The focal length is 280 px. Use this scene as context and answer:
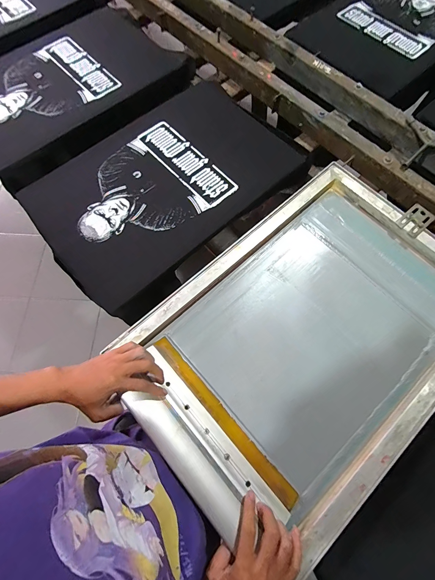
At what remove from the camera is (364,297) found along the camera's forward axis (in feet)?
1.859

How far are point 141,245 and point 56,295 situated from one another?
4.141 feet

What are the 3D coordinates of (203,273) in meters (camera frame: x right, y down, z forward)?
(-0.029, -0.034, 0.563)

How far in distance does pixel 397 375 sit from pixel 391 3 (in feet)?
3.888

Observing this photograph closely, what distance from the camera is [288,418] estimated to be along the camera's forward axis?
48.9cm

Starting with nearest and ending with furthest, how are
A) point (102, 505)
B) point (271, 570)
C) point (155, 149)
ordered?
point (102, 505) < point (271, 570) < point (155, 149)

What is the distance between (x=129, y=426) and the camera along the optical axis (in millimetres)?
532

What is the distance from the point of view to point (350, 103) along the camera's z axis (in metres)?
0.738

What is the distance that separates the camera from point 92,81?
80.8cm

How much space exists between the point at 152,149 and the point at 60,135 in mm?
252

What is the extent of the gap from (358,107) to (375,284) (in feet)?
1.614

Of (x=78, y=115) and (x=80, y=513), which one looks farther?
(x=78, y=115)

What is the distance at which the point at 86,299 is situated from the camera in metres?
1.639

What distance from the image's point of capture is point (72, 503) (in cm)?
26.2

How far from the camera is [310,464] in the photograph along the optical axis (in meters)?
0.469

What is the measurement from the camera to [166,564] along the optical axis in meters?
0.325

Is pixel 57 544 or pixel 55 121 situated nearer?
pixel 57 544

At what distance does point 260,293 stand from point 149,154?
1.493ft

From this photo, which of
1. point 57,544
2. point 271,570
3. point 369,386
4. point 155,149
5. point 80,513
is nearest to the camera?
point 57,544

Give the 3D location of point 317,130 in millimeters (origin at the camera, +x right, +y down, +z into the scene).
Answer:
(258, -408, 712)

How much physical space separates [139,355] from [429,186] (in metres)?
0.702

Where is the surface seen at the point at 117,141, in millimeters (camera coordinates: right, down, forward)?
(-257, -380, 711)

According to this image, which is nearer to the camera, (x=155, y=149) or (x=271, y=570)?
(x=271, y=570)
